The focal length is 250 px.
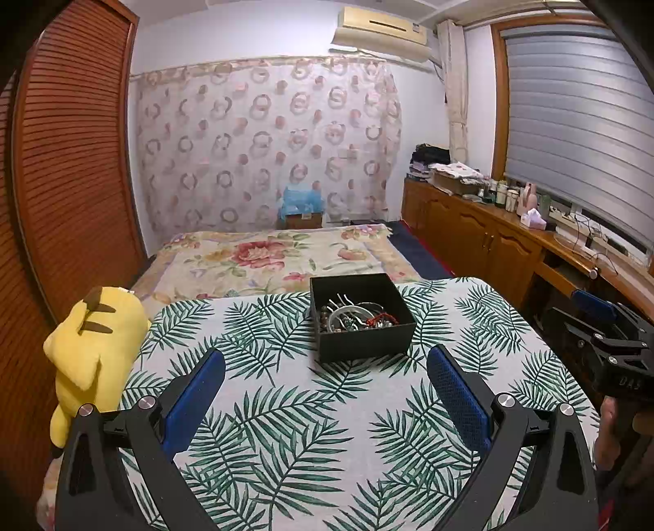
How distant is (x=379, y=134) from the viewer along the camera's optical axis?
1915mm

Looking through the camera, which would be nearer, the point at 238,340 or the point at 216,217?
the point at 238,340

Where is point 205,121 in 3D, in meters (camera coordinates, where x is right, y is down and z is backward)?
(-0.969, -1.259, -1.563)

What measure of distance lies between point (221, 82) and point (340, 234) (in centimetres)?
160.1

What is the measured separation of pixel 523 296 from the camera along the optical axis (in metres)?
1.090

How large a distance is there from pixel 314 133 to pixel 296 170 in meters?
0.358

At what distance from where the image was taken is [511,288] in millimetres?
1183

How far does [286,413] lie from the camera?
25.4cm

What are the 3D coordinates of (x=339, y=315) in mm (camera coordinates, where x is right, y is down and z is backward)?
(19, 54, -363)

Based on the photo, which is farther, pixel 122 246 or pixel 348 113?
pixel 348 113

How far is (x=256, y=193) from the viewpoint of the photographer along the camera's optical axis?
1.992m

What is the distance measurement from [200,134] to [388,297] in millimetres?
2034

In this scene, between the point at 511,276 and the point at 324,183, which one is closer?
the point at 511,276

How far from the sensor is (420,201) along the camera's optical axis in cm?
202.3

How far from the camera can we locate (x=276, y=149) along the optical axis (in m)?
1.853

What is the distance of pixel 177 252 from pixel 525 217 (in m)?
1.944

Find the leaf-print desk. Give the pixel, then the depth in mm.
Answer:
[286,409], 260 mm

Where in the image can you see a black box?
(363, 317)

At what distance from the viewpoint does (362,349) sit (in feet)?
1.034
